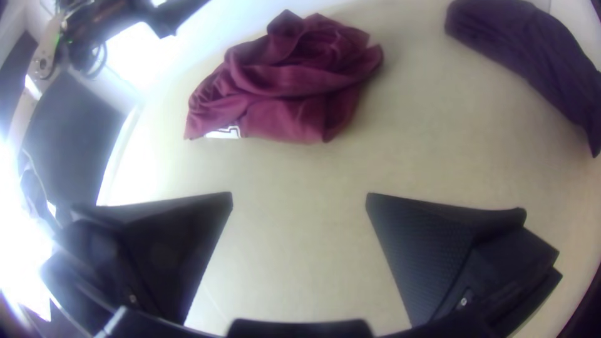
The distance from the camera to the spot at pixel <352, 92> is 9.4 inches.
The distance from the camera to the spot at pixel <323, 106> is 9.4 inches.
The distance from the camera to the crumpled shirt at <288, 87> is 9.2 inches.
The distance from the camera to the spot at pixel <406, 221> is 2.8 inches.
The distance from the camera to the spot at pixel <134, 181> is 17.4 inches.
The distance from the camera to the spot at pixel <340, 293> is 6.0 inches.
